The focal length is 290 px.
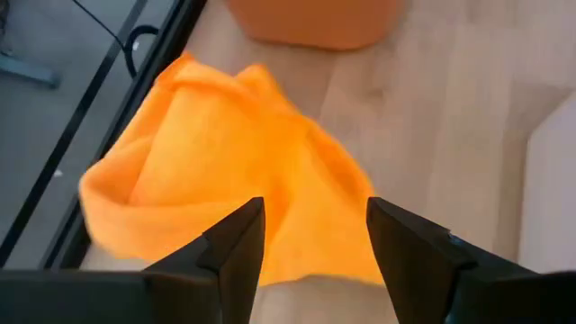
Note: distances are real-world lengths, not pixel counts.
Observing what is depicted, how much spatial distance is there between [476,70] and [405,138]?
8.1 centimetres

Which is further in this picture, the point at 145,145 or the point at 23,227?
the point at 23,227

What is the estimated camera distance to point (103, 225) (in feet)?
0.624

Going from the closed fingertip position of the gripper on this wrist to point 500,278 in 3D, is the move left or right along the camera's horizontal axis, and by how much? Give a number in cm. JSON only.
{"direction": "right", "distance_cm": 2.8}

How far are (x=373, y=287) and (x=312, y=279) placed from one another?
41mm

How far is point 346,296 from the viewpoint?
0.643 ft

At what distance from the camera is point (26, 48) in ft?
5.428

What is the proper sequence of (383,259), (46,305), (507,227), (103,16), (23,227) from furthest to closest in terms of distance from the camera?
(103,16), (23,227), (507,227), (383,259), (46,305)

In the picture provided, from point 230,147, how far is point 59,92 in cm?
177.0

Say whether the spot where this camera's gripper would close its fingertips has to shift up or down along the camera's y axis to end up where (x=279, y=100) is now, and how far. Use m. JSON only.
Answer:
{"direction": "up", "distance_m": 0.068}

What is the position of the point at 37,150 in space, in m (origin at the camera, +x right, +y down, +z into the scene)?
(-1.232, -0.070, 1.405)

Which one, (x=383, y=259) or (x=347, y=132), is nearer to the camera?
(x=383, y=259)

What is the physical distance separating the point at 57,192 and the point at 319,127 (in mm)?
1535

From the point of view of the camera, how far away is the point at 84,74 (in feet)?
4.959

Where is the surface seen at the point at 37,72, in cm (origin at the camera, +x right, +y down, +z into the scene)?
(-129.6, -47.5, 147.8)

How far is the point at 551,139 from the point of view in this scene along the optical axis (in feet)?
0.645

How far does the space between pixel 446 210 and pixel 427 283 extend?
15.4 centimetres

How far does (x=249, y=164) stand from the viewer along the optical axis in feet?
0.697

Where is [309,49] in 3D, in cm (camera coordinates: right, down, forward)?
(1.7, -10.5, 26.5)

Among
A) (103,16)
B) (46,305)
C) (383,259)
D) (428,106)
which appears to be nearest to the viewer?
(46,305)

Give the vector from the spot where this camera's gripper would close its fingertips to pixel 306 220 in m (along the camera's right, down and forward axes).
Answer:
(0.000, 0.017, 0.077)

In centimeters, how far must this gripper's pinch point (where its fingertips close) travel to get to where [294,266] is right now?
8.9

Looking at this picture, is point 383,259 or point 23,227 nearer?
point 383,259

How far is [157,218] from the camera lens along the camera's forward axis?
7.24 inches

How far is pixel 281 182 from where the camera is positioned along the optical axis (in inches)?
8.11

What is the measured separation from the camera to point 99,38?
1576 mm
